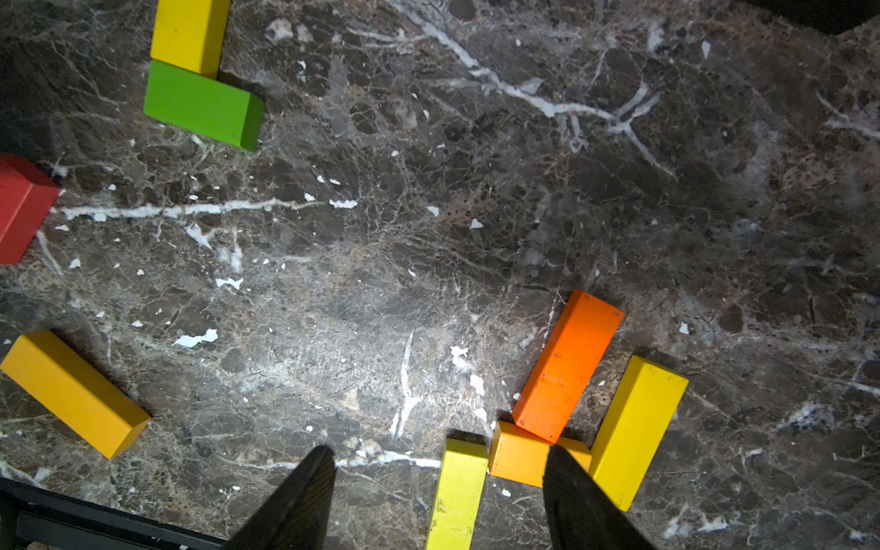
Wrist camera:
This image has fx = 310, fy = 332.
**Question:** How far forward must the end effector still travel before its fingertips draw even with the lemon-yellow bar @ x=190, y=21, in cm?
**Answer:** The lemon-yellow bar @ x=190, y=21: 15.4 cm.

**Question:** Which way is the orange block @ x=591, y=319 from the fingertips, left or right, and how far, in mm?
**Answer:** 93 mm right or so.

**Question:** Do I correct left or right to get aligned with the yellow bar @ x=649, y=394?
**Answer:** The yellow bar @ x=649, y=394? right.

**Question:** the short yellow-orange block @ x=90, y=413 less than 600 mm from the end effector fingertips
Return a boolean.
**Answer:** true

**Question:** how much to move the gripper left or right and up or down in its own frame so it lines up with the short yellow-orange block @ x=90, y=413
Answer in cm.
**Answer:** Move 23.2 cm left and 7.8 cm down.

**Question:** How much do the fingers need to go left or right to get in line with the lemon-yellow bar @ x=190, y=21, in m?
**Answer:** Should be 0.141 m left.

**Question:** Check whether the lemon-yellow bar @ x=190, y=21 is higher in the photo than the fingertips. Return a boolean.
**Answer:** True.

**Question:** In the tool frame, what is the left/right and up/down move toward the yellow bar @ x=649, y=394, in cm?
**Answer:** It's 13.1 cm right and 5.6 cm down in the gripper's frame.

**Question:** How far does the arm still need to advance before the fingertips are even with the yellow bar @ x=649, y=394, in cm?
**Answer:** Roughly 8.0 cm.

